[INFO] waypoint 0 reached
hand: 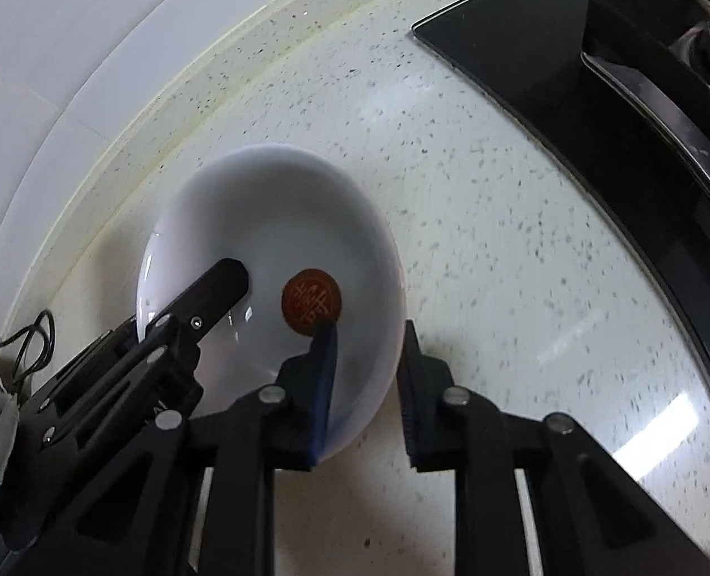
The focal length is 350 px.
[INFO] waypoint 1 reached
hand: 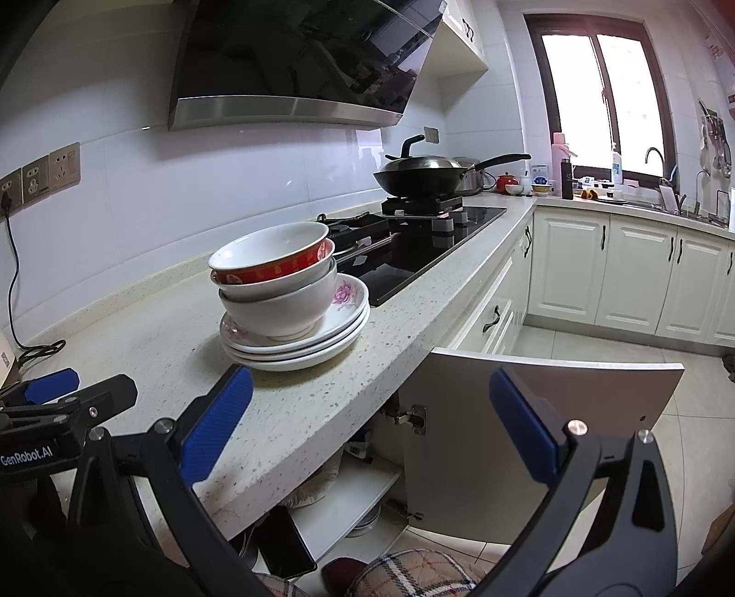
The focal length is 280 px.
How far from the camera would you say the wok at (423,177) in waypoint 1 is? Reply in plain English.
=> Somewhere near 73.6 cm.
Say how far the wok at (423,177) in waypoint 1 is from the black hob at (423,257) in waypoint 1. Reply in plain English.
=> 38.2 cm or so.
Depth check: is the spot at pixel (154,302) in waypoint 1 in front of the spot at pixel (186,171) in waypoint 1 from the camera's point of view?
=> Yes.
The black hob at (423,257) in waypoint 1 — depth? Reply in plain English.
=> About 45.8 cm from the camera.
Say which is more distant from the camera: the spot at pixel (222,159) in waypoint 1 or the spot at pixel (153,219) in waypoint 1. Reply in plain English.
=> The spot at pixel (222,159) in waypoint 1, by depth.
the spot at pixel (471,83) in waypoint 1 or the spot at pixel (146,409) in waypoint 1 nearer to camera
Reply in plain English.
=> Looks like the spot at pixel (146,409) in waypoint 1.
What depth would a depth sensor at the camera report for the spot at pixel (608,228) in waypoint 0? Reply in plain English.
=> That's 12.0 cm.
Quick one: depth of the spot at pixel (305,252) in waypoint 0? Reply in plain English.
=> About 14.6 cm.
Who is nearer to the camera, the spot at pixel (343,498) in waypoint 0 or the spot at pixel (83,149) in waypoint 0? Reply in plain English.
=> The nearer one is the spot at pixel (343,498) in waypoint 0.
